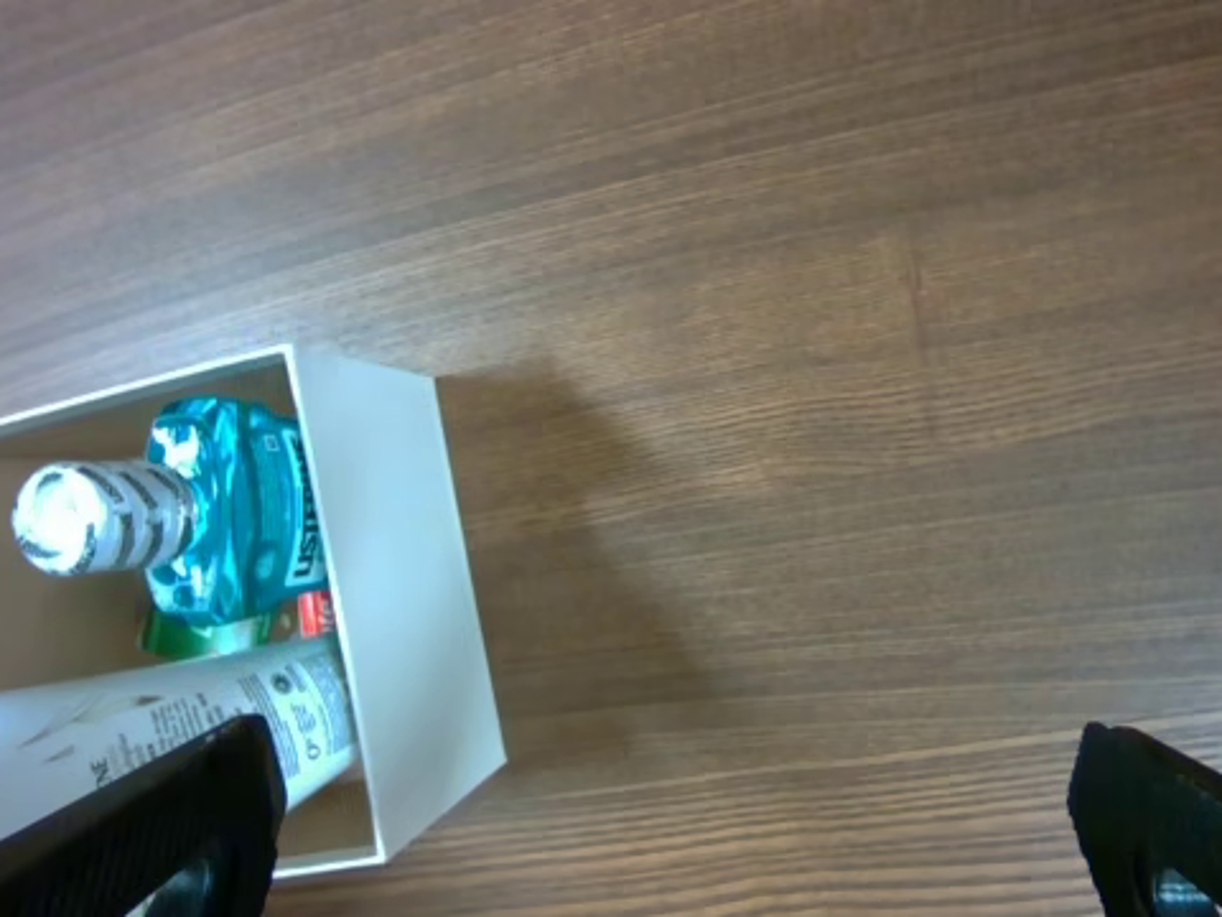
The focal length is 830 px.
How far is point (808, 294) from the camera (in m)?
0.363
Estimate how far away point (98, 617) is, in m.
0.396
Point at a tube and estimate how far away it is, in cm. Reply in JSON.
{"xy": [6, 752], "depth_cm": 20.5}
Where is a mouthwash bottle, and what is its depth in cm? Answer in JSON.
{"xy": [199, 513], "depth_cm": 25.6}
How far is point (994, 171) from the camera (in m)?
0.351
